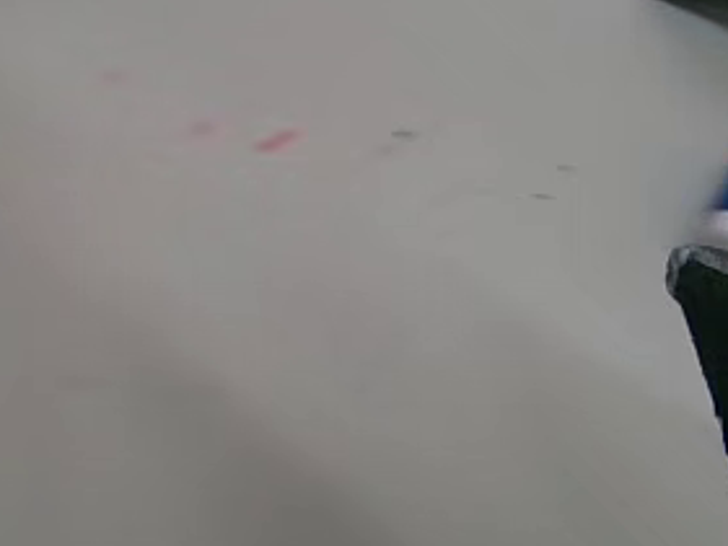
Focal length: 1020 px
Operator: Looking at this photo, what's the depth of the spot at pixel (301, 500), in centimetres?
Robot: It's roughly 17.0 cm from the lens.
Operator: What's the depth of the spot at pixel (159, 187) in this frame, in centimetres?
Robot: Roughly 23.7 cm.
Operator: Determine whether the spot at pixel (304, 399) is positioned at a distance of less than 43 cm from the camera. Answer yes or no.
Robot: Yes
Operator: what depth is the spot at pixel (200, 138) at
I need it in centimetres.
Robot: 25.3 cm or so.
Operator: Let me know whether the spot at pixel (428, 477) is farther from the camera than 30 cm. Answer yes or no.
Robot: No
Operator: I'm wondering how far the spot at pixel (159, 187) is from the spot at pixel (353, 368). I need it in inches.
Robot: I get 2.9 in.
